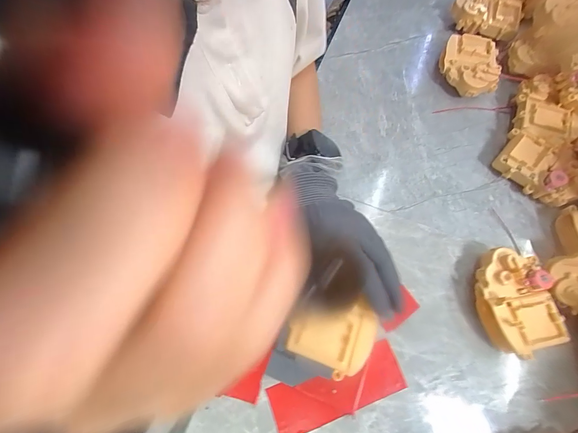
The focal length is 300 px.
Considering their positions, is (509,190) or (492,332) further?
(509,190)

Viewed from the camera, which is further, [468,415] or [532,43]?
[532,43]

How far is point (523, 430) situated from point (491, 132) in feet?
1.11

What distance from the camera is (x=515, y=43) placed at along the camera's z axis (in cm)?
42.1

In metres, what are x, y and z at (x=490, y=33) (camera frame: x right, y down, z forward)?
(0.295, -0.269, 0.435)

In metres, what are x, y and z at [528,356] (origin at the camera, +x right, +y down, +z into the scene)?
(0.222, 0.130, 0.275)

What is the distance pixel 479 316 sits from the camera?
0.998ft

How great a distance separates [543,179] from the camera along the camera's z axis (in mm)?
333

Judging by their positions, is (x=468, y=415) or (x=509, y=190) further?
(x=509, y=190)

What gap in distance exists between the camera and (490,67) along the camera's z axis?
15.34 inches

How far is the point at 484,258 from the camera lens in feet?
1.03

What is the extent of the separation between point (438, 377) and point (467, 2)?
510 millimetres

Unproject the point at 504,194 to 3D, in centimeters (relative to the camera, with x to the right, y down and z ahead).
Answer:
(26.2, -2.7, 36.1)

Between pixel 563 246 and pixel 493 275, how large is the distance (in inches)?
4.19

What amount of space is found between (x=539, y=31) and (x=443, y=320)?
40.3 centimetres

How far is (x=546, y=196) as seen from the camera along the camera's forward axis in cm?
33.5

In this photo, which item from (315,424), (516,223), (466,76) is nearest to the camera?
(315,424)

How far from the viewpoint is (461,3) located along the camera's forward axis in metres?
0.44

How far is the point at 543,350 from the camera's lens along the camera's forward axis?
0.30 m

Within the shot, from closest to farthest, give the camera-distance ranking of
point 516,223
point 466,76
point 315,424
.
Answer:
1. point 315,424
2. point 516,223
3. point 466,76

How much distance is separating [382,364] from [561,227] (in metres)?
0.26

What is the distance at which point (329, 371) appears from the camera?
24.6 cm

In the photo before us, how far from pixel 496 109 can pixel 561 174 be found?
135 mm
